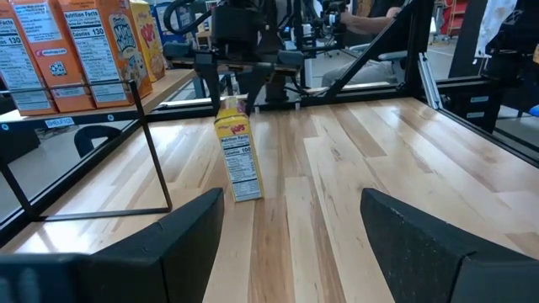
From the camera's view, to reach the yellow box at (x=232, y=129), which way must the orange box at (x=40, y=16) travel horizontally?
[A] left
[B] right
B

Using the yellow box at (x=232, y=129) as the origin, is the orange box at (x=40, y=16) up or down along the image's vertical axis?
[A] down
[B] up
B

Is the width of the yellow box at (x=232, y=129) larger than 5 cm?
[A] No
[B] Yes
A

